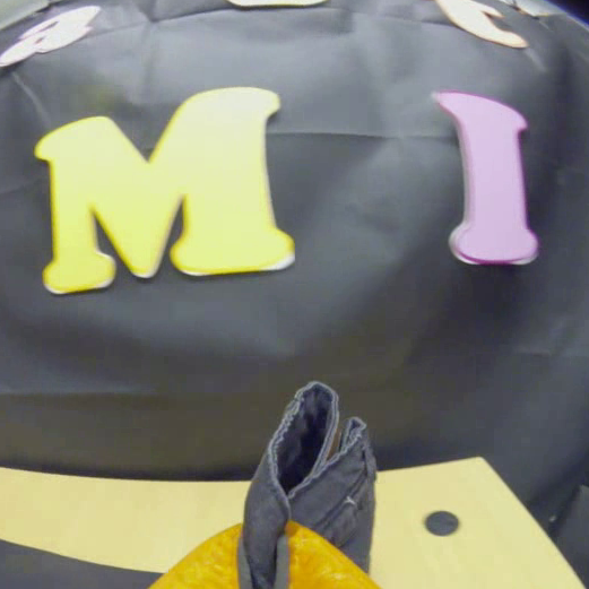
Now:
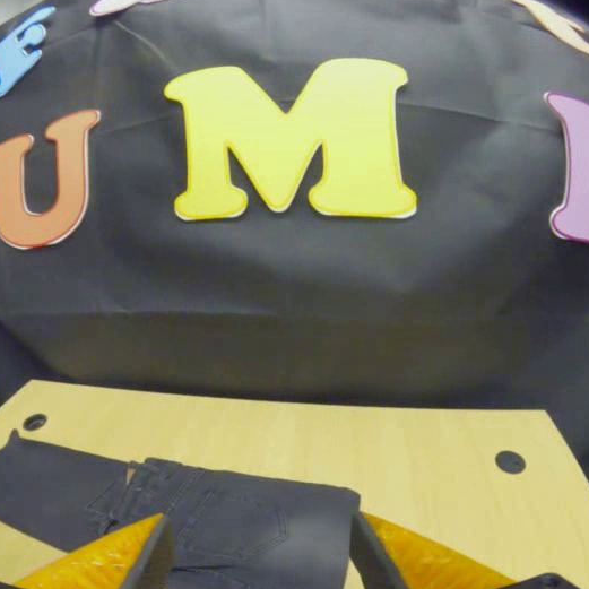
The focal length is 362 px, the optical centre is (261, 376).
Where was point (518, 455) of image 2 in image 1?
[451, 513]
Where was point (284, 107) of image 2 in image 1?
[146, 157]
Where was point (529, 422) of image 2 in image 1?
[462, 474]
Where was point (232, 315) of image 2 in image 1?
[111, 392]
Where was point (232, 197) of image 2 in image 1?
[98, 264]
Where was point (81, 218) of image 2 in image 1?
out of view
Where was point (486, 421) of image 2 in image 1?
[411, 481]
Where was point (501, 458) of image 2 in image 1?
[431, 520]
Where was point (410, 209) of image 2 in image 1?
[286, 257]
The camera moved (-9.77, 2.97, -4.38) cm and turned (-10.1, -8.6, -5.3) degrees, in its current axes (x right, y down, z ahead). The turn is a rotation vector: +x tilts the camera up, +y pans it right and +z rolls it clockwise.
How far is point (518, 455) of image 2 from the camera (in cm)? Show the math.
Same point in image 1: (451, 513)
Lens distortion: too large to triangulate
Depth ≈ 47.1 cm
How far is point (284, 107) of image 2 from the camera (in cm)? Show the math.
Same point in image 1: (146, 157)
Lens distortion: too large to triangulate
Depth ≈ 38.3 cm
